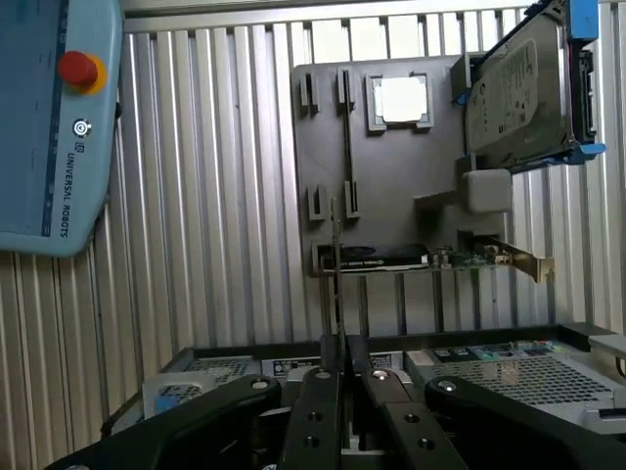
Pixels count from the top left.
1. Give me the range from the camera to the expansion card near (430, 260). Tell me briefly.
12.9 inches, roughly.
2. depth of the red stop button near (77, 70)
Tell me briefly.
13.3 inches.
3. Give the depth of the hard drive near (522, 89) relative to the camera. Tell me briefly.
11.3 inches or so.
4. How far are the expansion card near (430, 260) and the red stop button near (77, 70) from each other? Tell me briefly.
Around 13.9 inches, point to point.
